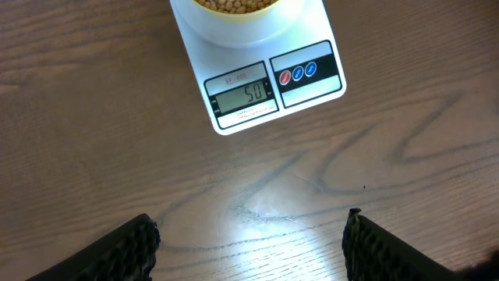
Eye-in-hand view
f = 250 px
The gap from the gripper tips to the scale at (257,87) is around 19.7 cm.
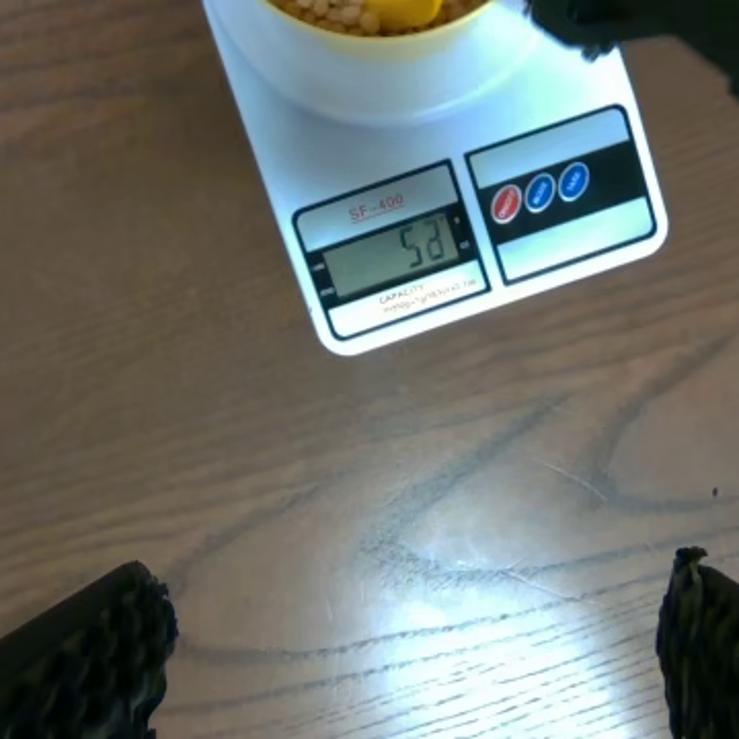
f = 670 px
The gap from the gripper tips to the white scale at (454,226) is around 19.8 cm.
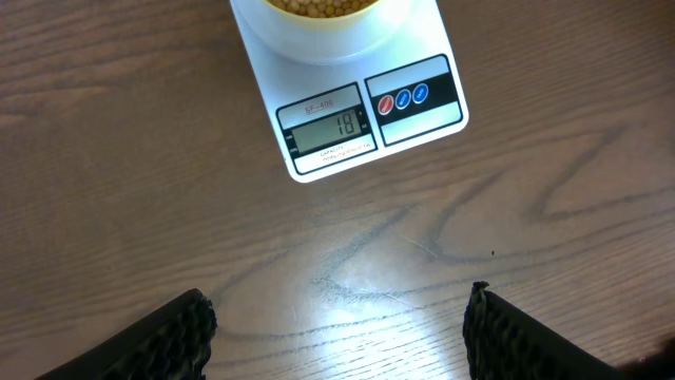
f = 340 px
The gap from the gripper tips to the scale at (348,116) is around 19.7 cm.
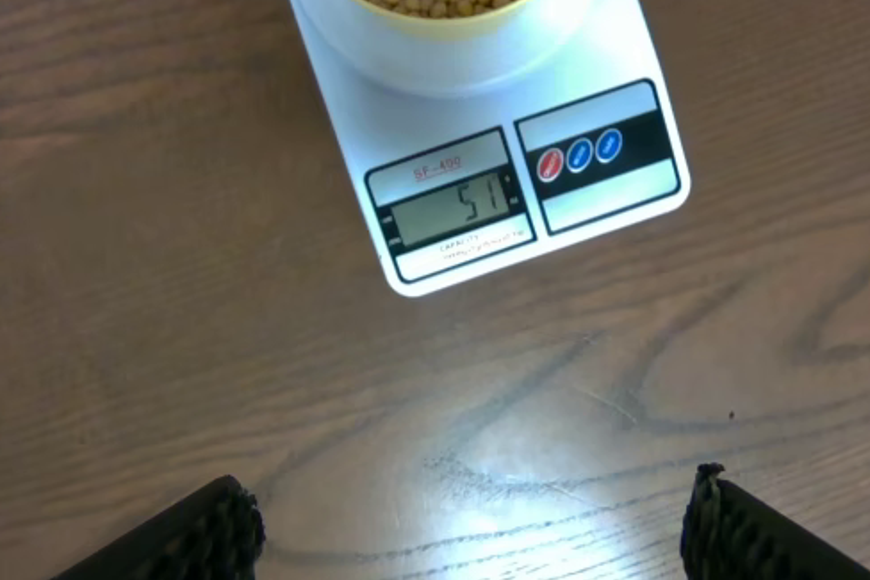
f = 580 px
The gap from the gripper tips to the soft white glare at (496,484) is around 20.4 cm.
